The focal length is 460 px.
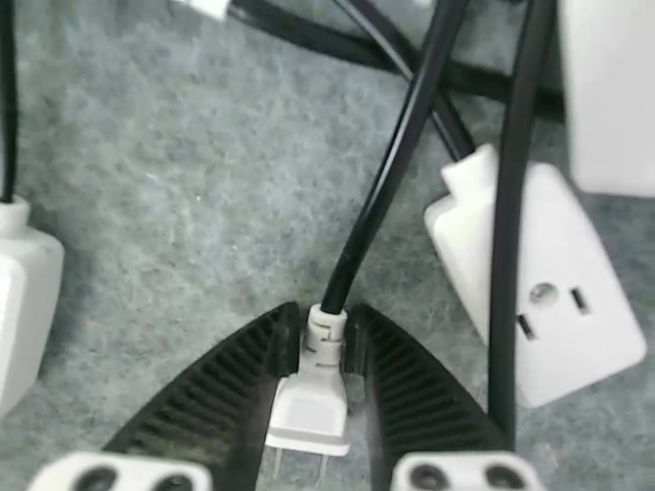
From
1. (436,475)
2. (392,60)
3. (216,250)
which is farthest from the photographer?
(216,250)

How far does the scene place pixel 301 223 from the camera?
0.115 m

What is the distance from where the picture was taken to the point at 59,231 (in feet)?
0.380

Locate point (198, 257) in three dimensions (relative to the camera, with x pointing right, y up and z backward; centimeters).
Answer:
(-3.6, -0.3, -11.8)

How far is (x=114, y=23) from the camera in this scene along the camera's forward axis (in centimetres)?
10.0

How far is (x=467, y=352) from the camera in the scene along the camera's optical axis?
0.127 metres

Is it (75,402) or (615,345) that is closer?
(615,345)

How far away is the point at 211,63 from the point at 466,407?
90mm

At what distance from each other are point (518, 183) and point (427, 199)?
26mm

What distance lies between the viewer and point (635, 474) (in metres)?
0.141

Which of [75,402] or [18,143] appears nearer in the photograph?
[18,143]

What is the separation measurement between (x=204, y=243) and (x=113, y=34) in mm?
51

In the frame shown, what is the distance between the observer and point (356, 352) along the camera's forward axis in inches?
4.42

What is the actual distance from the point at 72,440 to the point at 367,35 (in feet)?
0.457

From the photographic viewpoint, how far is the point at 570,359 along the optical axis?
0.331 ft

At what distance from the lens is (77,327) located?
0.410ft

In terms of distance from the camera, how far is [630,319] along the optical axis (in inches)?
3.89

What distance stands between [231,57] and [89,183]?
46 mm

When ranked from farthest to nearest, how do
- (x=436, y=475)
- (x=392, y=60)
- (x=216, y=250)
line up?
(x=216, y=250), (x=392, y=60), (x=436, y=475)

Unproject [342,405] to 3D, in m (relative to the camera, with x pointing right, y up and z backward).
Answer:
(0.001, -0.041, -0.118)

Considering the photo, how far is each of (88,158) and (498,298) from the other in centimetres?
9.8

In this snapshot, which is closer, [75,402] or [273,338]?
[273,338]

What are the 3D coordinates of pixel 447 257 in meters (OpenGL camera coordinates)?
(0.024, -0.002, -0.100)
